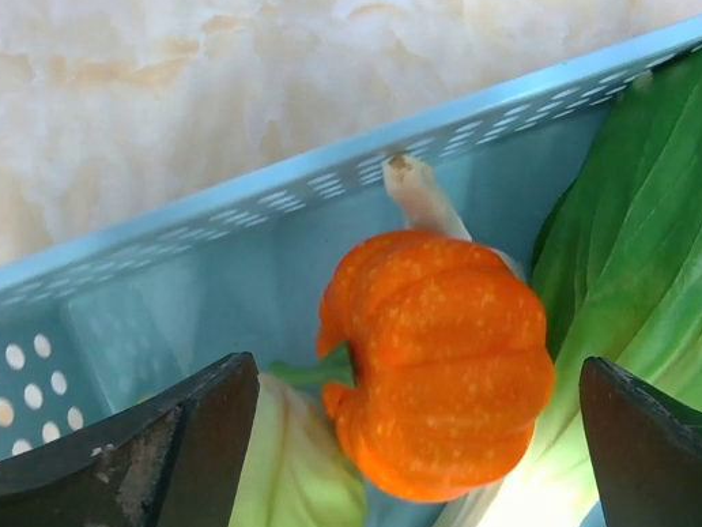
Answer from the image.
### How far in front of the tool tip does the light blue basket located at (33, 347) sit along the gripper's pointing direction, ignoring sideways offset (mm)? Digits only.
38

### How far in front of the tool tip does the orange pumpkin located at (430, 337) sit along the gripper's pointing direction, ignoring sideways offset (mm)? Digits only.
8

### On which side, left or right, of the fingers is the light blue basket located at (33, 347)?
left

